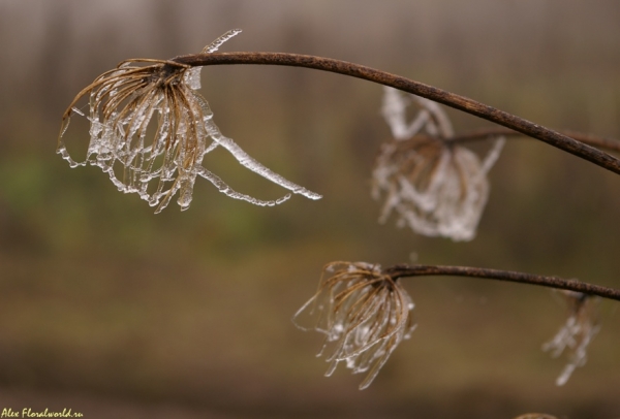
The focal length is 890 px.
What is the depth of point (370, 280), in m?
0.140
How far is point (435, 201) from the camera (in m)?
0.212
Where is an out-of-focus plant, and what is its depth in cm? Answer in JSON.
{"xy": [430, 171], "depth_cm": 20.9}
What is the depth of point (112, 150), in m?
0.130
